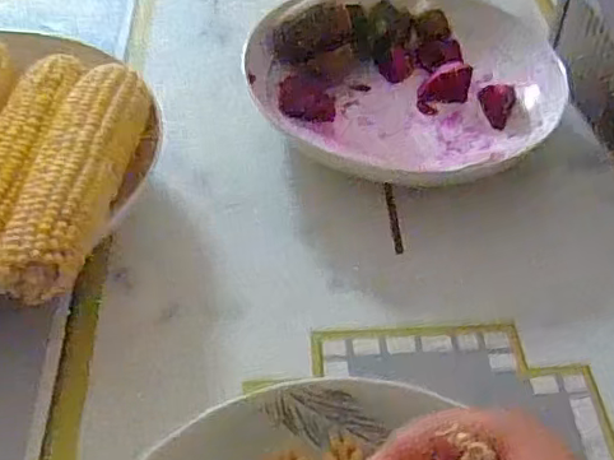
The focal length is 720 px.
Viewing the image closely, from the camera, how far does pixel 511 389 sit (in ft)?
1.134

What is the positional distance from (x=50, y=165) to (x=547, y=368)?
260mm

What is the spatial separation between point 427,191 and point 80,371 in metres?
0.218

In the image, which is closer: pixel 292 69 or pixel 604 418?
pixel 604 418

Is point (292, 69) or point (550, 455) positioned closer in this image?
point (550, 455)

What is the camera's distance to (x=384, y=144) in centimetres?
45.4

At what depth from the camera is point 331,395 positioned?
0.973 ft

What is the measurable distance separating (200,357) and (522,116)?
262mm

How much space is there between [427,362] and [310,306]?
0.221ft

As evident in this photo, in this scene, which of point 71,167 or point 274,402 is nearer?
point 274,402

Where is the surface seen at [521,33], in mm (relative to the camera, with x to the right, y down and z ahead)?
(155, -142, 508)

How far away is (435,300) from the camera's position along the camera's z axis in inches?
15.27

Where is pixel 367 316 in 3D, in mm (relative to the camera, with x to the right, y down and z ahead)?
(32, 45, 375)

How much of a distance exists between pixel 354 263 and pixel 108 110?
0.152 meters

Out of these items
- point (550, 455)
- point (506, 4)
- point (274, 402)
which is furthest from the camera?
point (506, 4)

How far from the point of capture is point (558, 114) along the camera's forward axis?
0.452 m

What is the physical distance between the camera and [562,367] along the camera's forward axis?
355 mm

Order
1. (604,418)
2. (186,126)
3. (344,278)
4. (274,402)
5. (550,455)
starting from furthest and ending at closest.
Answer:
1. (186,126)
2. (344,278)
3. (604,418)
4. (274,402)
5. (550,455)

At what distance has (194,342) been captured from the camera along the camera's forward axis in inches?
14.30

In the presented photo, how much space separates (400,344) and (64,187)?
0.177m

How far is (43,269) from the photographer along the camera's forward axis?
0.989ft

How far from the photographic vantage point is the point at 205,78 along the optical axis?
513 mm

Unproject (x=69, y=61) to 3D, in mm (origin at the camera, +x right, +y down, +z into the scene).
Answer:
(-140, -99, 437)
